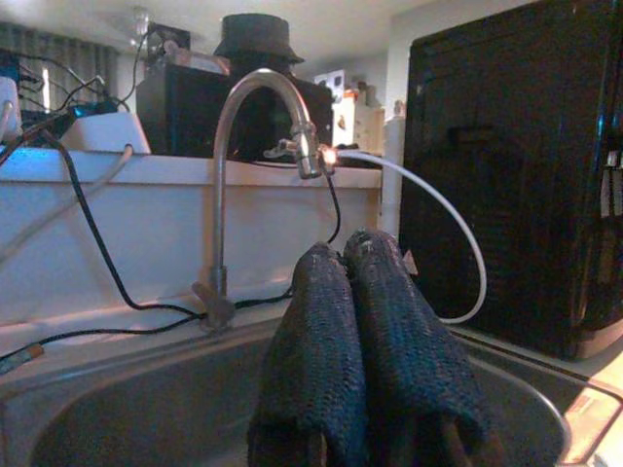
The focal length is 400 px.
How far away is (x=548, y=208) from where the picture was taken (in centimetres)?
49.7

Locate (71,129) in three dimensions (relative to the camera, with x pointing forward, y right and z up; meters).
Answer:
(0.446, -0.279, 0.123)

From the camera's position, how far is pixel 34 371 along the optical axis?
40.5 centimetres

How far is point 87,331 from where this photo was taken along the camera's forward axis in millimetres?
475

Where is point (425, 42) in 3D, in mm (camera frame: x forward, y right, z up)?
(604, 171, 301)

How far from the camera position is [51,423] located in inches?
13.70

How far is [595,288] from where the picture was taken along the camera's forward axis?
0.51m

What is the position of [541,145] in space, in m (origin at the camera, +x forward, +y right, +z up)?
(0.490, 0.283, 0.115)

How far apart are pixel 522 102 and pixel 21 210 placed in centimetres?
61.1

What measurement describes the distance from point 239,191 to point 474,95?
368 mm

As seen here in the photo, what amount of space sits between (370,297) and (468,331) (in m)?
0.57

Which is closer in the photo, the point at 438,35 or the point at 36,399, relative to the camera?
the point at 36,399

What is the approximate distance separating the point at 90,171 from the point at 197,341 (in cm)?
24.6

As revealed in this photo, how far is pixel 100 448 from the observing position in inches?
16.15

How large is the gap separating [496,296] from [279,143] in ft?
1.26

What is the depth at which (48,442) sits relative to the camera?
33.6 centimetres

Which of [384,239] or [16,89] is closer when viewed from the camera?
[384,239]

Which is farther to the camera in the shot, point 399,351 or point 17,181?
point 17,181

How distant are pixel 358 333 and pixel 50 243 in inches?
19.81

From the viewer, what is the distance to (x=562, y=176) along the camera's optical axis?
1.572ft

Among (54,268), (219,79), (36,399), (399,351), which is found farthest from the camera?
(219,79)

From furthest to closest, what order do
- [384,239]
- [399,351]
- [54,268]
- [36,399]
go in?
[54,268]
[36,399]
[384,239]
[399,351]

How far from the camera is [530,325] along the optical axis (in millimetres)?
539
